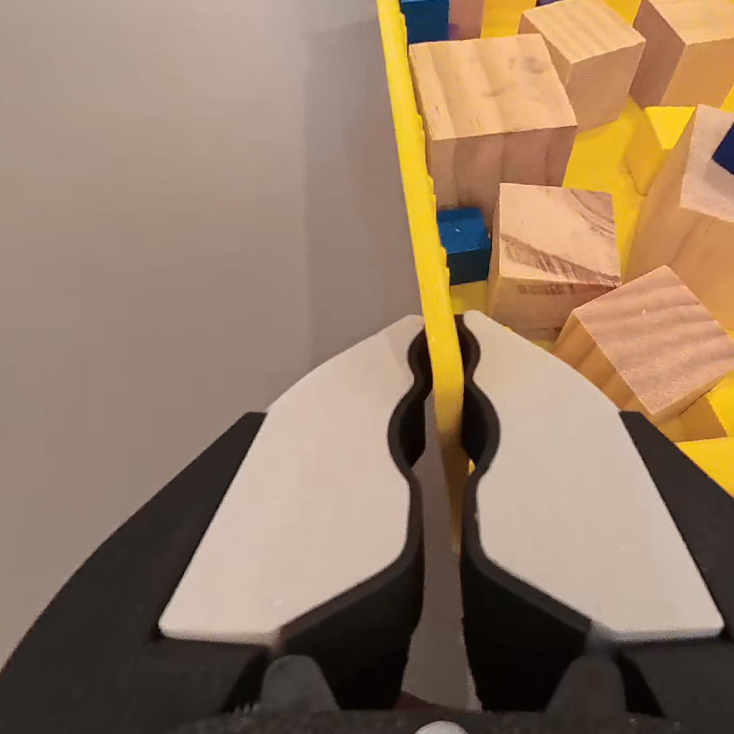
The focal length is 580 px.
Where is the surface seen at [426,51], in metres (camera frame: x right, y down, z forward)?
(0.024, -0.113, 0.204)

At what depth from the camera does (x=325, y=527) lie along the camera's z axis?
0.252 ft

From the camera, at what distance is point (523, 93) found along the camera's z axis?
0.192 m

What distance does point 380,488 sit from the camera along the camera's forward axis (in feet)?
0.266

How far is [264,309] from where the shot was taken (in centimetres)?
22.3

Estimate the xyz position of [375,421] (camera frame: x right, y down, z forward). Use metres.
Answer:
(0.003, 0.009, 0.093)

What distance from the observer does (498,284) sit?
176mm

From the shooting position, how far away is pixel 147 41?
0.981 ft

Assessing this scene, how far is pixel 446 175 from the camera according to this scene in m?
0.198

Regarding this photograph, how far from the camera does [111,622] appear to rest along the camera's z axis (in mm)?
69

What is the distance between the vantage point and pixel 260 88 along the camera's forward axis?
0.920ft

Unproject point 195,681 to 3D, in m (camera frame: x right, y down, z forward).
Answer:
(-0.017, 0.032, 0.062)
